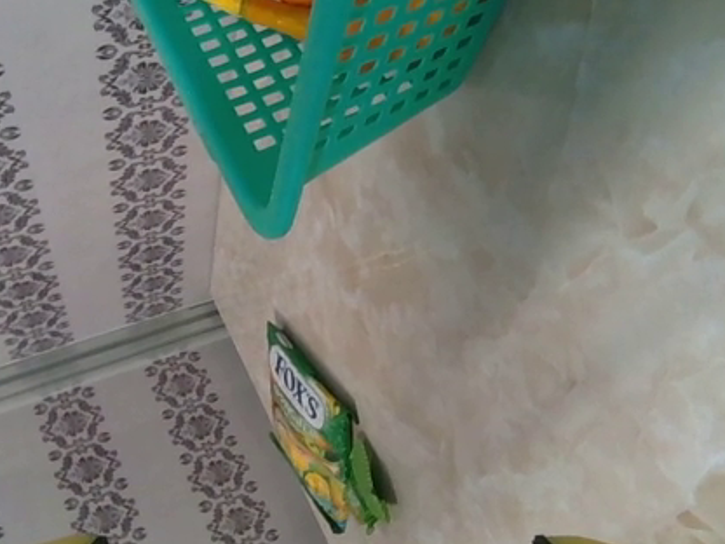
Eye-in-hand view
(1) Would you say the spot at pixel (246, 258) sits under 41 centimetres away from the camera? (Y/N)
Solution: N
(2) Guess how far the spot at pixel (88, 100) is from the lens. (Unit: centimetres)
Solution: around 51.1 centimetres
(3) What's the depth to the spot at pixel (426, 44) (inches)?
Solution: around 9.9 inches
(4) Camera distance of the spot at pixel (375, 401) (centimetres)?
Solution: around 49.7 centimetres
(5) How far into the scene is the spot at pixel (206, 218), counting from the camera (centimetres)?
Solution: around 71.1 centimetres
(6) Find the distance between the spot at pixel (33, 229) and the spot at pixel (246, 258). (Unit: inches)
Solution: around 7.7 inches
